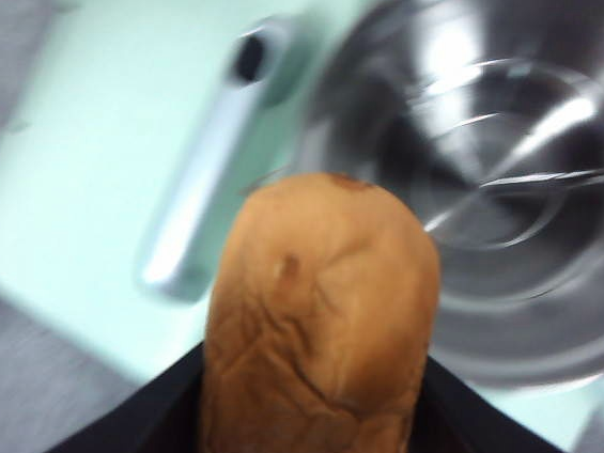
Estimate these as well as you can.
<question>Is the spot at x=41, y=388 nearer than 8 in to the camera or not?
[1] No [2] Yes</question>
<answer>[1]</answer>
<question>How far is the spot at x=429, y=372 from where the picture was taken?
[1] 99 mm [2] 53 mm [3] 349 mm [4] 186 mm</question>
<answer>[1]</answer>
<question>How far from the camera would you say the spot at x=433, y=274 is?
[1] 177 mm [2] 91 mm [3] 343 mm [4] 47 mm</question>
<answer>[2]</answer>
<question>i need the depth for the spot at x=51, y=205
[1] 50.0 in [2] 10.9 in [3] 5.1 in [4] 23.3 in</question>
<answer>[2]</answer>
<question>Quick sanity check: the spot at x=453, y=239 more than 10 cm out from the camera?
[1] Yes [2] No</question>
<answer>[1]</answer>
